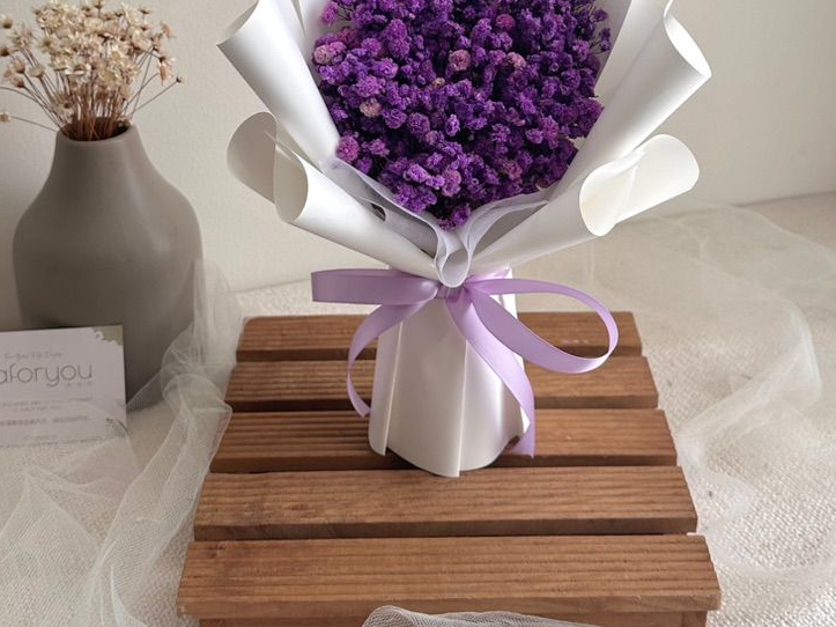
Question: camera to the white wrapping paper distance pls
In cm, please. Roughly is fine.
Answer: Approximately 82 centimeters.

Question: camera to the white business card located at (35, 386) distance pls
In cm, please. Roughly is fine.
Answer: Approximately 91 centimeters.

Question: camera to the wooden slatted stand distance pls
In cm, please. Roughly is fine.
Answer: Approximately 82 centimeters.

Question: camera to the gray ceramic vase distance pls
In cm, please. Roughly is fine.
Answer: Approximately 91 centimeters.

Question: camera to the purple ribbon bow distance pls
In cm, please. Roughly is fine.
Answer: Approximately 83 centimeters.

